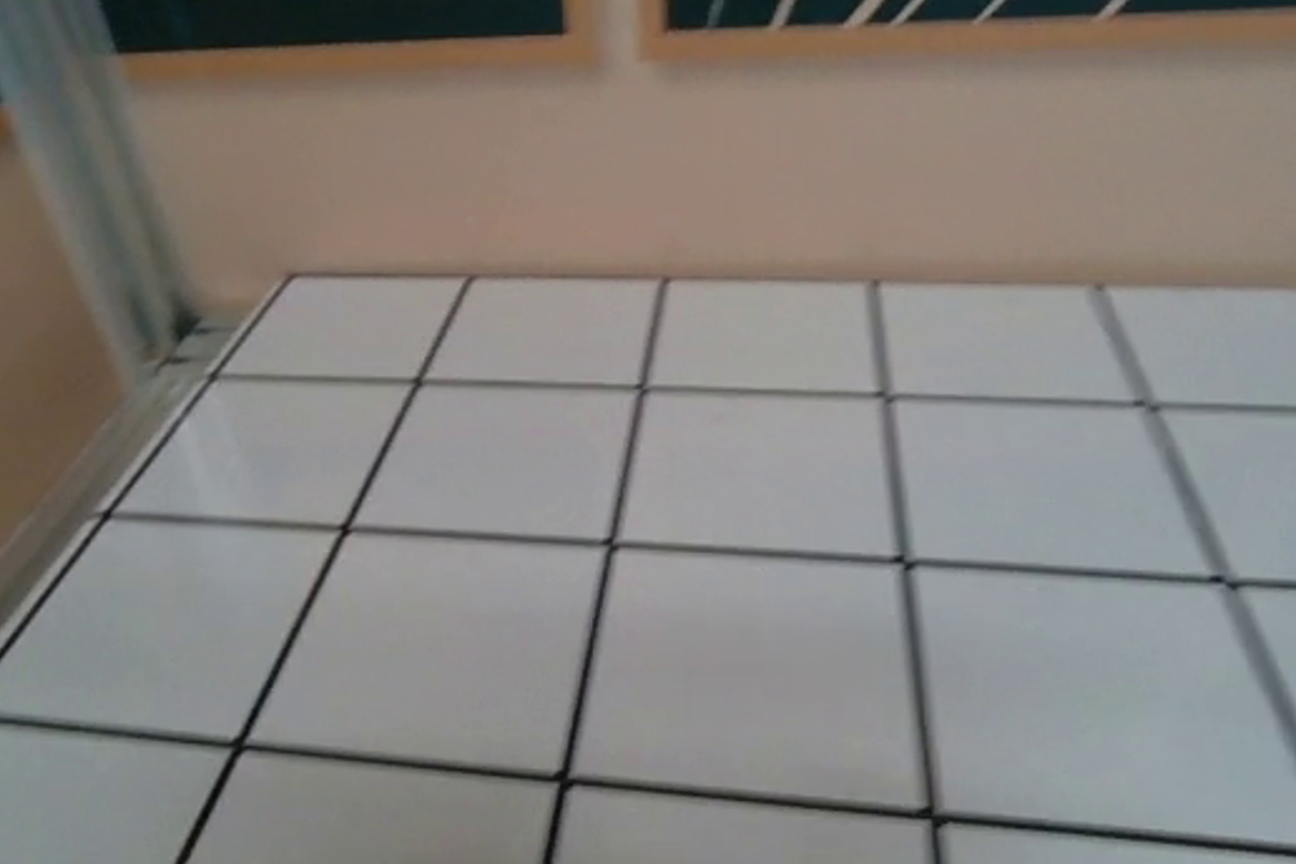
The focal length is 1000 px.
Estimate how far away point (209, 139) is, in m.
0.489
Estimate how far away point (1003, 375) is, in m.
0.410
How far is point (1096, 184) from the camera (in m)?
0.436
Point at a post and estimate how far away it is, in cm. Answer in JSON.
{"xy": [74, 169], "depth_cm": 47.5}
